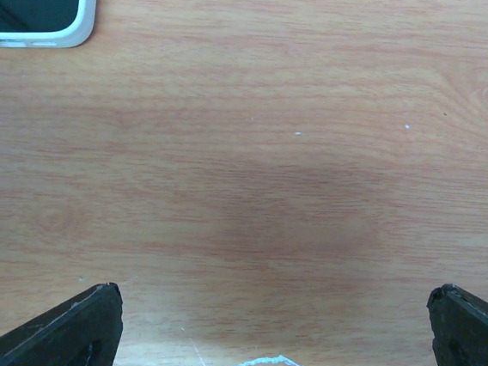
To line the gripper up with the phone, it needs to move 12 cm left.
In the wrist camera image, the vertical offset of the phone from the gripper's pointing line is 8 cm up.
